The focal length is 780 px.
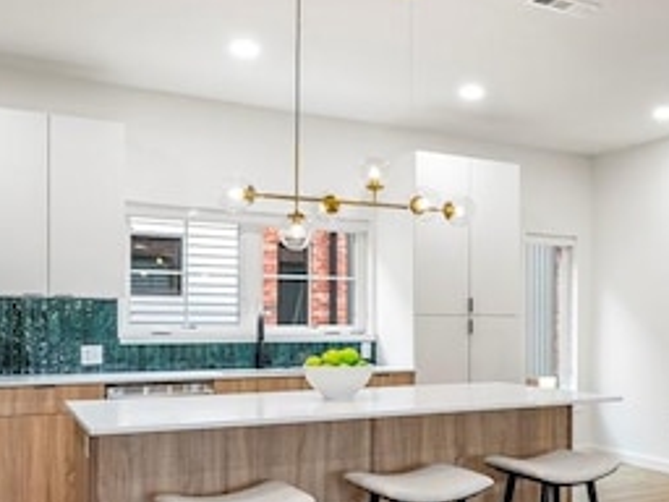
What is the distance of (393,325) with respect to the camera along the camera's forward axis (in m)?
5.81

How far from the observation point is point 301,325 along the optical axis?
19.5 feet

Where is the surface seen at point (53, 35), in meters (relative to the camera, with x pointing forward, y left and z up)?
(4.61, 1.48, 1.14)

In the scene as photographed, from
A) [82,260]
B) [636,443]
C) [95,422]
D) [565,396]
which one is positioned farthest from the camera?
[636,443]

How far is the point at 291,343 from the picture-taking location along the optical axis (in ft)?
19.1

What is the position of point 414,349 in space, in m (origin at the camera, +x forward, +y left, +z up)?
(5.57, -0.59, -0.72)

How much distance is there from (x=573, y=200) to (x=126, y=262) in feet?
12.8

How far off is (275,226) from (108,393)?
1.79 m

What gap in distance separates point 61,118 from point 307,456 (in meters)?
2.87

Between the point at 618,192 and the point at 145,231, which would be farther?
the point at 618,192

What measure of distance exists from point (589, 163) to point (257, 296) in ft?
11.1

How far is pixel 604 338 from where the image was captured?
6.79 metres

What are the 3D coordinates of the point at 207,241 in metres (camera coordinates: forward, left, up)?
(5.71, 0.86, 0.04)

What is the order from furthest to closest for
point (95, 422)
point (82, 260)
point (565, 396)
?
1. point (82, 260)
2. point (565, 396)
3. point (95, 422)

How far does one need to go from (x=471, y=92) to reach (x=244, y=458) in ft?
10.8

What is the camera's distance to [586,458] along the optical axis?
3245 millimetres

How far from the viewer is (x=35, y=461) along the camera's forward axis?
448cm

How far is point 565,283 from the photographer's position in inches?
276

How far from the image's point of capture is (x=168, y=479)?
2.89 metres

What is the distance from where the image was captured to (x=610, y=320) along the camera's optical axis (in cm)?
674

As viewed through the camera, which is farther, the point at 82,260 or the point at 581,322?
the point at 581,322

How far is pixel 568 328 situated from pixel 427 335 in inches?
79.0

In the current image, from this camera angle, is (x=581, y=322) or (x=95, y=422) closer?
(x=95, y=422)
